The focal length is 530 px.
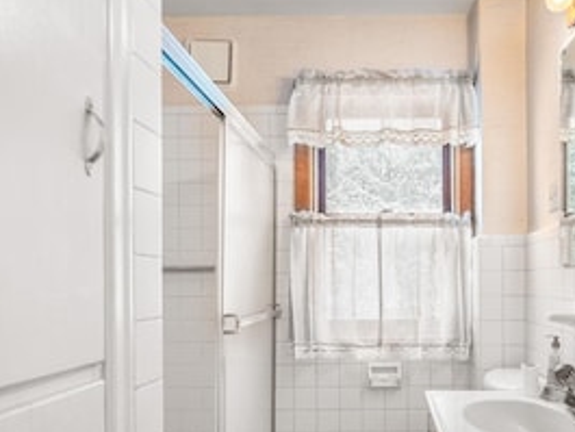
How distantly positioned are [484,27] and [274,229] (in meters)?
1.35

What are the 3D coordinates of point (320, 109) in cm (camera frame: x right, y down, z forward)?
(19, -49, 264)

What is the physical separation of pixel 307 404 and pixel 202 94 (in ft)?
4.89

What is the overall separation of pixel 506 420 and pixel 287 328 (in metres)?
1.29

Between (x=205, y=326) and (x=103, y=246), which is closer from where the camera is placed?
(x=103, y=246)

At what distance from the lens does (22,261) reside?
2.10 ft

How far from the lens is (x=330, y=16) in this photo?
2723mm

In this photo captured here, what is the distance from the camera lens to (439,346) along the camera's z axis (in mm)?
2398

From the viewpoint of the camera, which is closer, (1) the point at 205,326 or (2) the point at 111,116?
(2) the point at 111,116

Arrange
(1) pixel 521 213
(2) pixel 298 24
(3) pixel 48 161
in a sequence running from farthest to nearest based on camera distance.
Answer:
(2) pixel 298 24, (1) pixel 521 213, (3) pixel 48 161

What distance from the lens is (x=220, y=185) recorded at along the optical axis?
2.08 m

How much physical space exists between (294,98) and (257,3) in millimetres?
465

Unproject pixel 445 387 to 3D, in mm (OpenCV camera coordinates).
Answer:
(771, 829, 2391)

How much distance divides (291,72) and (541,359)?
177cm

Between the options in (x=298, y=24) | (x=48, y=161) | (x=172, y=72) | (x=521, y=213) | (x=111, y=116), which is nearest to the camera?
(x=48, y=161)

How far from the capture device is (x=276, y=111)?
275 cm

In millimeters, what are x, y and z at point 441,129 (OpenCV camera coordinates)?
(753, -401, 2513)

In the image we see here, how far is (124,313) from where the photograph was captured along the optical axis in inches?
33.8

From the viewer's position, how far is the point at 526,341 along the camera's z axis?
2.20 metres

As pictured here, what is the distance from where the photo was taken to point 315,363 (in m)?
2.55

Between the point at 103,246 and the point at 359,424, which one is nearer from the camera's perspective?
the point at 103,246

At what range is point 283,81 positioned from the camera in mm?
2757

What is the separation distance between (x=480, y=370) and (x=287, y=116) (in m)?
1.52
